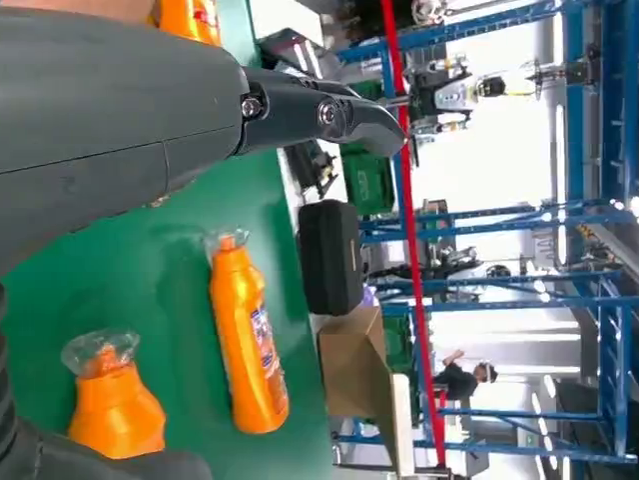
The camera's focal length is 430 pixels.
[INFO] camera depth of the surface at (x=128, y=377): 364 millimetres.
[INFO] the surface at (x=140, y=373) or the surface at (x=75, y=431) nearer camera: The surface at (x=75, y=431).
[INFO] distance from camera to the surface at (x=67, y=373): 367 millimetres.
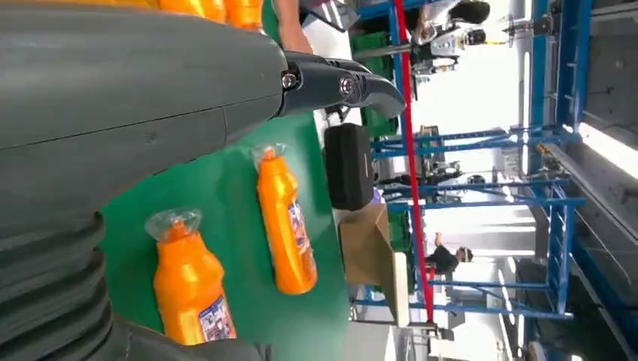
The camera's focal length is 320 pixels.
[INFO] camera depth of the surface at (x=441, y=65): 3884 millimetres.
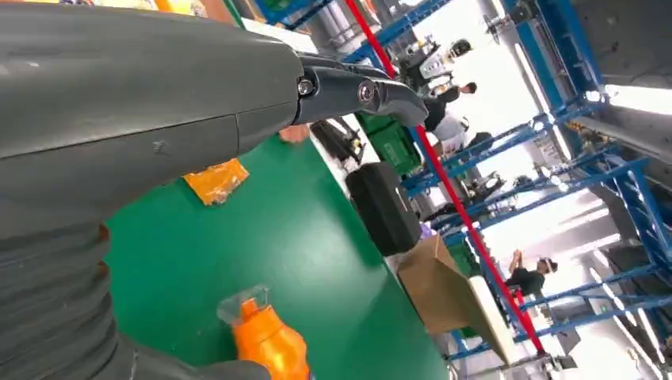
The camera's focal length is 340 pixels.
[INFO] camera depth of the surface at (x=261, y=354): 332 millimetres.
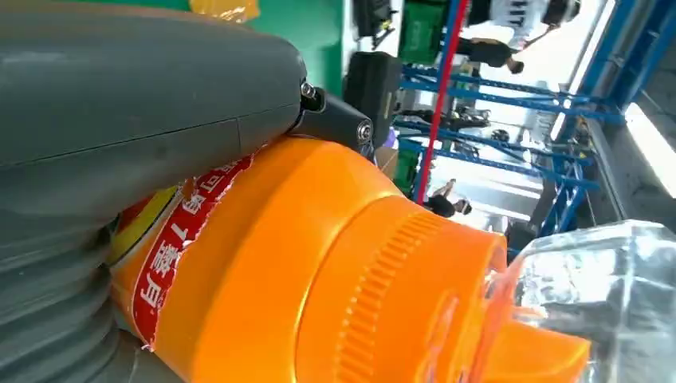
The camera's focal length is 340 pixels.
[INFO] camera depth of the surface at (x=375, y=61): 859 millimetres.
